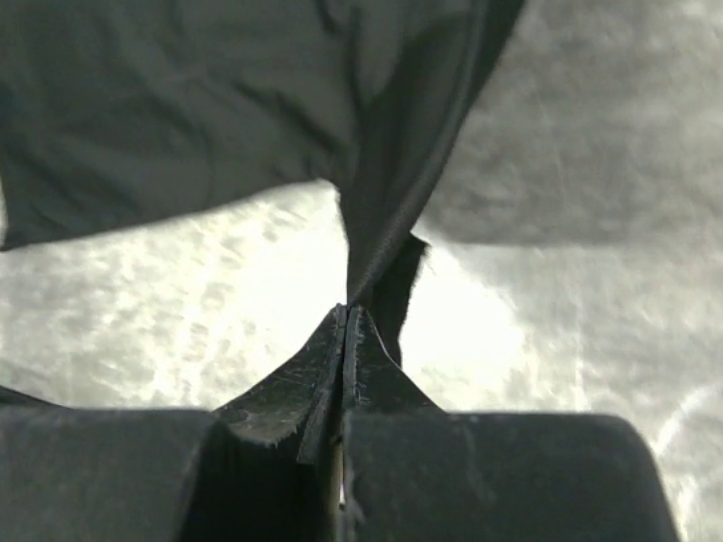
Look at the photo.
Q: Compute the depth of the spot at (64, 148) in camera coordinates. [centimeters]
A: The depth is 43.8 cm.
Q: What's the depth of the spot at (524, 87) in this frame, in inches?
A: That's 10.3 in.
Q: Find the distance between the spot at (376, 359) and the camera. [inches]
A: 4.0 in from the camera.
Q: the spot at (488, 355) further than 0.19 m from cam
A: Yep.
